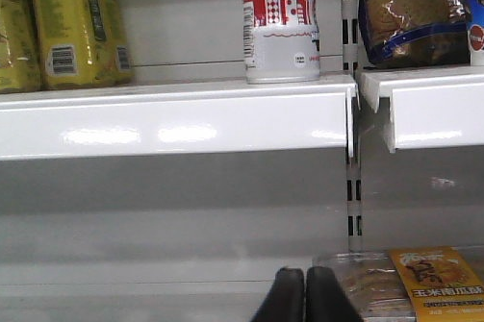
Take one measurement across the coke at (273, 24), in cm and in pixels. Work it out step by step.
Physical size ≈ 4.9 cm
Edge pixels: (244, 26), (317, 23)
Size in the image = √((317 − 244)² + (26 − 23)²) = 73 px
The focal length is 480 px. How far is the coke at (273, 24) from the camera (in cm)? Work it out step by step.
Depth = focal length × physical size ÷ size in the image = 480 × 4.9 ÷ 73 = 32.2 cm
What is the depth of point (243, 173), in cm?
62.2
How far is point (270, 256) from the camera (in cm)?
64.7
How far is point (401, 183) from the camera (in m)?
0.607
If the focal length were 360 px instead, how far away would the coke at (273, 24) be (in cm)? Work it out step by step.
Depth = focal length × physical size ÷ size in the image = 360 × 4.9 ÷ 73 = 24.2 cm
